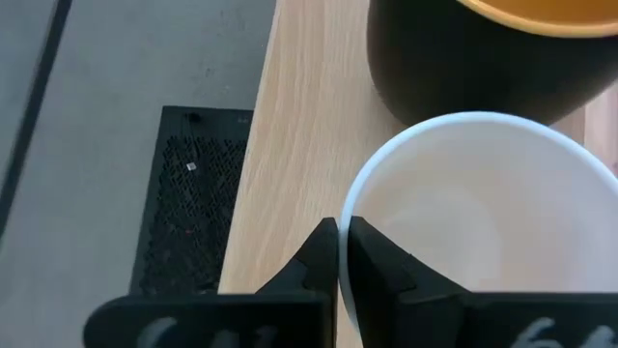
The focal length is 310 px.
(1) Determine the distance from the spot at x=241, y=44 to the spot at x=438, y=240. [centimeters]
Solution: roughly 137.7 centimetres
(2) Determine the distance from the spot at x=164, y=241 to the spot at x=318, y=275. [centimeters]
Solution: roughly 69.3 centimetres
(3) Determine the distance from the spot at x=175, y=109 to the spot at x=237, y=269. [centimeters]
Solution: roughly 62.7 centimetres
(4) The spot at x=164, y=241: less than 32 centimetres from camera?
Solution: no
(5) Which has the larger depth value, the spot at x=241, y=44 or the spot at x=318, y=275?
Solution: The spot at x=241, y=44 lies farther out.
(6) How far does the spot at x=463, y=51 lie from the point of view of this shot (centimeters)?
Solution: 10.1 centimetres from the camera.
